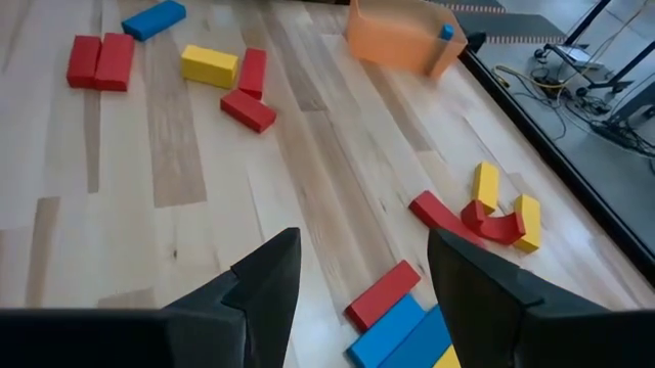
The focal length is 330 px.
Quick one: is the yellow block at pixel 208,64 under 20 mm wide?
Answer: no
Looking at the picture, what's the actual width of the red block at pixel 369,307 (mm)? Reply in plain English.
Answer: I'd put it at 23 mm.
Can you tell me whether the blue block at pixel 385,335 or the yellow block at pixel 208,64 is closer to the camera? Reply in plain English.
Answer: I'd say the blue block.
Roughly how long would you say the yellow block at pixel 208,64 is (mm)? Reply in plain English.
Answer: About 65 mm, I think.
